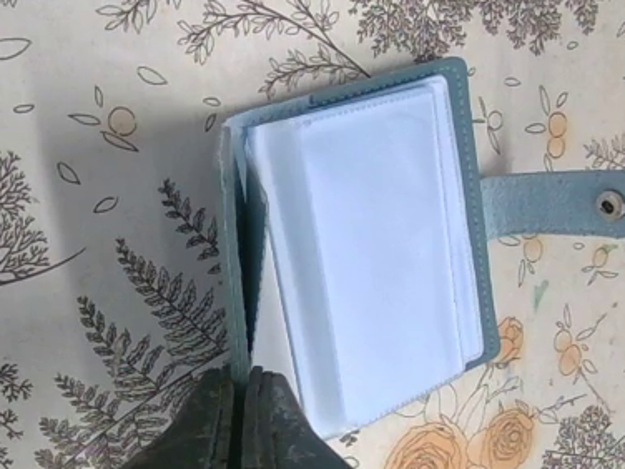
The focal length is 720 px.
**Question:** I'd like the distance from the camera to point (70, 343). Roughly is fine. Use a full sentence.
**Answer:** In this image, the depth of point (70, 343) is roughly 0.18 m.

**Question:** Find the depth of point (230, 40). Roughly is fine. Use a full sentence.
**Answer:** The distance from the camera to point (230, 40) is 0.20 m.

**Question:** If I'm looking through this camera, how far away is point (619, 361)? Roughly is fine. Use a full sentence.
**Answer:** In this image, the depth of point (619, 361) is roughly 0.31 m.

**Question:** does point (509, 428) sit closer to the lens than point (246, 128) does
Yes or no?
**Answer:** No

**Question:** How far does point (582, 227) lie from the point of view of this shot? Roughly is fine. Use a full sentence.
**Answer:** In this image, the depth of point (582, 227) is roughly 0.23 m.

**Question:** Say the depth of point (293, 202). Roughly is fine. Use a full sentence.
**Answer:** The photo places point (293, 202) at a depth of 0.20 m.

